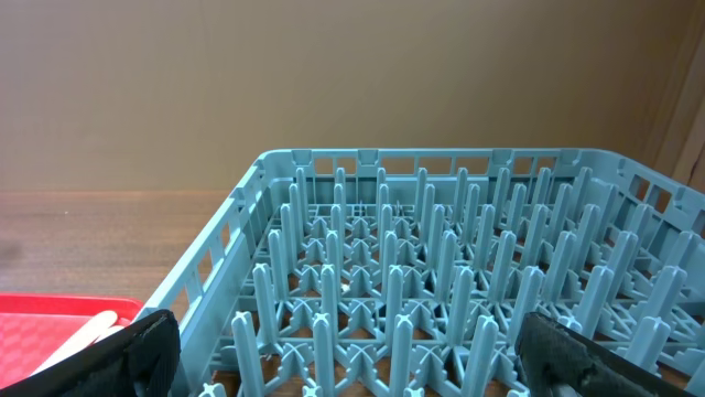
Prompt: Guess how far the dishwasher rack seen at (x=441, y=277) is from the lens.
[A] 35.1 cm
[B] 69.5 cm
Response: A

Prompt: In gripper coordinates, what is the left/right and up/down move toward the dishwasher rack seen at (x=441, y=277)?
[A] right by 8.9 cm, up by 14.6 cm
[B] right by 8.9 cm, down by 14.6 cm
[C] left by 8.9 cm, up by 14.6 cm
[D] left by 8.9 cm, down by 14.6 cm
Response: B

